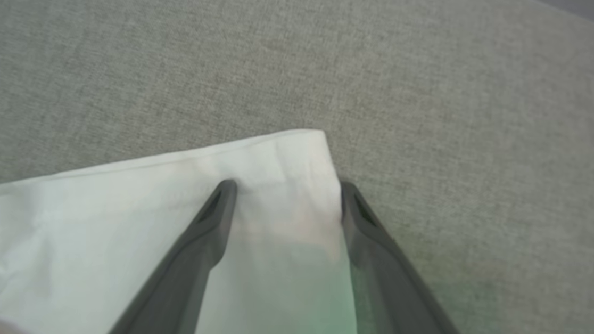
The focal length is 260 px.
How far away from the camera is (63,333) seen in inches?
3.34

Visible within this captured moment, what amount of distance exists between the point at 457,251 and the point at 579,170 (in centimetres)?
6.3

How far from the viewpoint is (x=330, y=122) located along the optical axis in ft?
0.319

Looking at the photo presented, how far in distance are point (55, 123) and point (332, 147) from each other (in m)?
0.105

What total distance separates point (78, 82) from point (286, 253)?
3.99 inches

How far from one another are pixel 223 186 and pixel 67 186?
58 millimetres

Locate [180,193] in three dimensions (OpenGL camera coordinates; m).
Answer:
(-0.042, -0.009, -0.092)

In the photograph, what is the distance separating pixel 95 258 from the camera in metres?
0.089

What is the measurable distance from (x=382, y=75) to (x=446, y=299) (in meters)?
0.087

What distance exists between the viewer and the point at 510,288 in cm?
9.6

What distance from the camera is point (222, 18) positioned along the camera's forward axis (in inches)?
3.99

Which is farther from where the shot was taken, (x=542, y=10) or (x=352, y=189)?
(x=542, y=10)

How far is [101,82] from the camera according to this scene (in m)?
0.095

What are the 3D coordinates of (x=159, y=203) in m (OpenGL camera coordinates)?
(-0.049, -0.013, -0.091)

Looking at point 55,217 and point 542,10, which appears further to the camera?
point 542,10

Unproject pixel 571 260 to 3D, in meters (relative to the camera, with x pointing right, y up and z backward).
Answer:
(0.107, -0.036, -0.098)

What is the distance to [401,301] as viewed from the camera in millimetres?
63

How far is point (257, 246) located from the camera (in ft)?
0.301

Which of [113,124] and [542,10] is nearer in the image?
[113,124]

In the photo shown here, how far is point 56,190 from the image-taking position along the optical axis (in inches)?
3.54

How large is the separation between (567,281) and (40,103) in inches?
8.47
